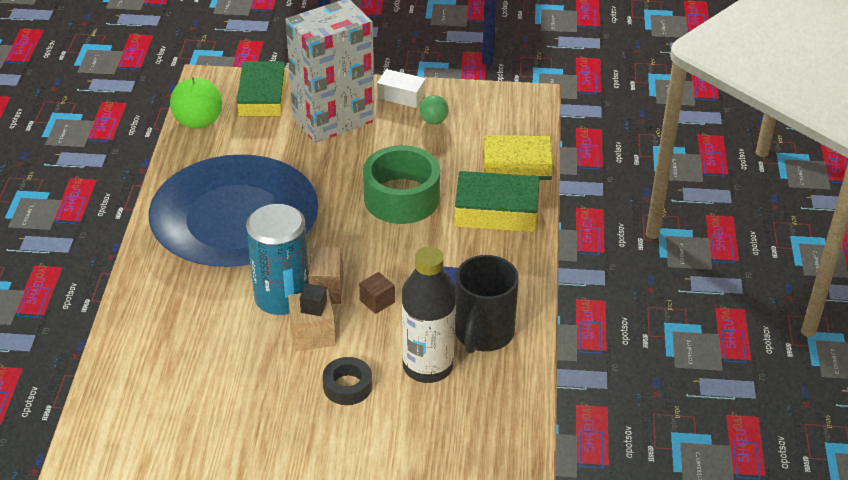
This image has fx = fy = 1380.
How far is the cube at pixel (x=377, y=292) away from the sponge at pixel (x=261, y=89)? 0.42 meters.
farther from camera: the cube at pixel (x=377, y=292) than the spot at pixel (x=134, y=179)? No.
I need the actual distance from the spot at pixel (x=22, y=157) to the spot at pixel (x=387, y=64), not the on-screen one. 0.86 meters.
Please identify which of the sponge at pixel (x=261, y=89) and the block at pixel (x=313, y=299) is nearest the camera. The block.
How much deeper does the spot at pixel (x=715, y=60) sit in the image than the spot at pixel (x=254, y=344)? 0.92 meters.
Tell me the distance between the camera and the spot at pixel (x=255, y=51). 3.29 meters.
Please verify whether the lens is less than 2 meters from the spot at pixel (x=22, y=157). No.
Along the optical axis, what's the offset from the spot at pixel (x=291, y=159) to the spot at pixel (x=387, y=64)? 1.45 meters.
